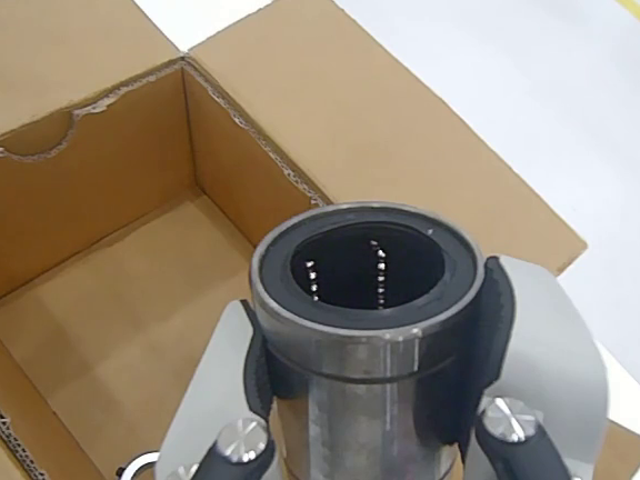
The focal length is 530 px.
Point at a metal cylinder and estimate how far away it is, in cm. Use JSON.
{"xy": [365, 293], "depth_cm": 13.5}
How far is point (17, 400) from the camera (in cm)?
33.0
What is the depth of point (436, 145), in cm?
37.5
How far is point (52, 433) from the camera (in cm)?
35.5
